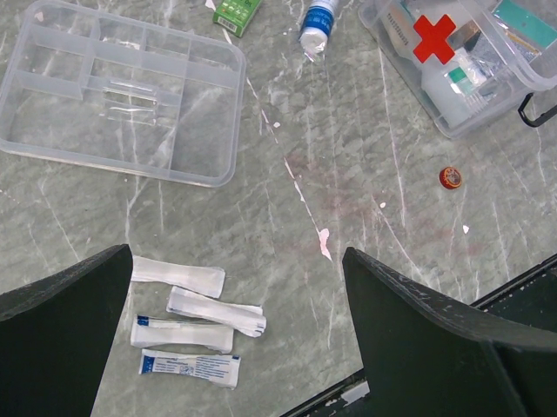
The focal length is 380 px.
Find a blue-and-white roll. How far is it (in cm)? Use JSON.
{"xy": [317, 26], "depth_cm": 41.0}
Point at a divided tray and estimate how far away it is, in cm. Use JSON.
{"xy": [119, 104], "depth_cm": 36.1}
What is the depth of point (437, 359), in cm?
7.5
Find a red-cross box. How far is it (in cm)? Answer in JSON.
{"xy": [484, 66], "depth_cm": 37.4}
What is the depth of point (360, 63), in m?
0.452
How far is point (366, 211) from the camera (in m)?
0.397
